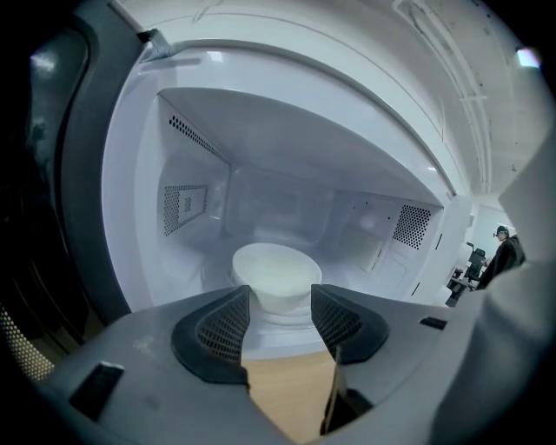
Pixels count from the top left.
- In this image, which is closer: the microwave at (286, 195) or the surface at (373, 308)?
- The surface at (373, 308).
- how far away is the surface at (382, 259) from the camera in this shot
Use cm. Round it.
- Roughly 18 centimeters.
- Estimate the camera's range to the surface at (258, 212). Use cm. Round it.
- About 31 centimeters from the camera.
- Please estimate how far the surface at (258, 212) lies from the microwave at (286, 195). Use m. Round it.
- ~0.08 meters
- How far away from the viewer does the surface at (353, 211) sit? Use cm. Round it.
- Maybe 28 centimeters.
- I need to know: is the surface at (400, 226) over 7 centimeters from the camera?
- yes
